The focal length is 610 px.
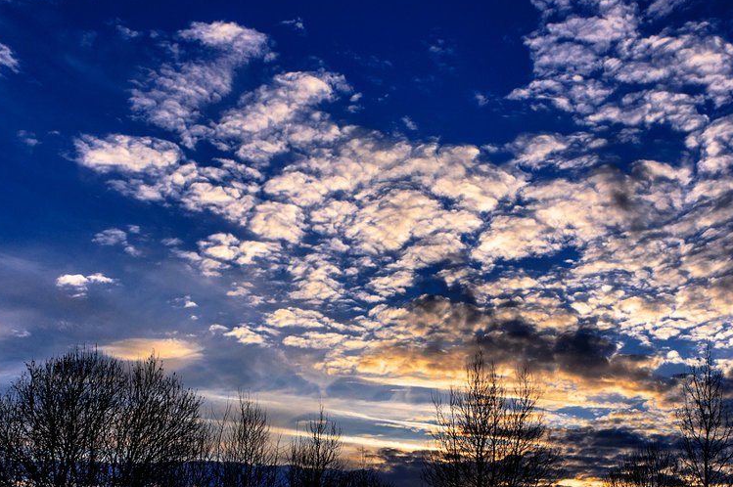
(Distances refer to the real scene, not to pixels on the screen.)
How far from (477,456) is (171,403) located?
18.1 meters

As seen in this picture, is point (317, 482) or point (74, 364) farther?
point (317, 482)

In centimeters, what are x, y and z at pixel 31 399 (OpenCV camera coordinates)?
(-1714, 831, 3417)

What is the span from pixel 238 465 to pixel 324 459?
5.77 metres

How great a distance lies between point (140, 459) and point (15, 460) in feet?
19.2

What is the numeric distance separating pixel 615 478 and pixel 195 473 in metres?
28.0

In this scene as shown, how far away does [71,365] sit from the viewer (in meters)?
35.4

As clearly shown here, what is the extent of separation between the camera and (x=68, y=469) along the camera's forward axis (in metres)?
33.7

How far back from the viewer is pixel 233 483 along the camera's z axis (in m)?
42.7

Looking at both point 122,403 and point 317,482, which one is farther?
point 317,482

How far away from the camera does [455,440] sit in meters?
31.9

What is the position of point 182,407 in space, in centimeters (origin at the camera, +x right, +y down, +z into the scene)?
(-1072, 993, 3779)

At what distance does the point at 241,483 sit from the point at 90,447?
38.8 feet

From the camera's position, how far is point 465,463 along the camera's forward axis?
103 feet

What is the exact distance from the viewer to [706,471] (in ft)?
81.3

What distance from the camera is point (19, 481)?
33686 mm

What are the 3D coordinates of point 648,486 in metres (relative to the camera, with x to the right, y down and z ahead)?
(18.27, 15.84, 36.64)

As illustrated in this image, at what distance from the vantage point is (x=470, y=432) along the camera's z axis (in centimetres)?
3170

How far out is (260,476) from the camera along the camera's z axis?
42649mm

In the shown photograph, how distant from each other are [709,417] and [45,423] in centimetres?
3313
